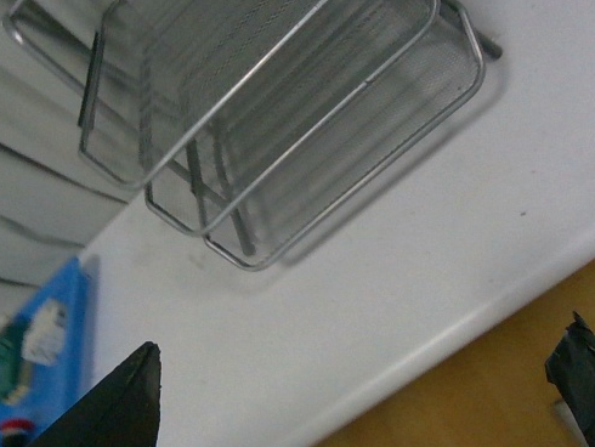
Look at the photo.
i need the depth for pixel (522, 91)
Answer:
359 mm
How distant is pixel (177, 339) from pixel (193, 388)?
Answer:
65 mm
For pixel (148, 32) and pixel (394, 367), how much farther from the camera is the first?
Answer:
250 mm
